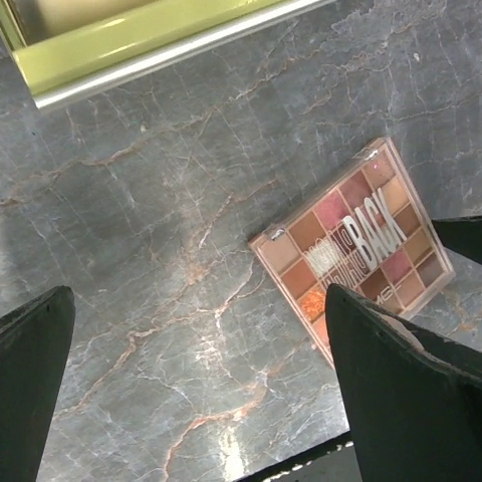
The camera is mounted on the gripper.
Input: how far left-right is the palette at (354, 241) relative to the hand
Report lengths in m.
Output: 0.090 metres to the right or so.
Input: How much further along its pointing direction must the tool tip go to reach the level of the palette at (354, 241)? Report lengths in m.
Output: 0.078 metres more.
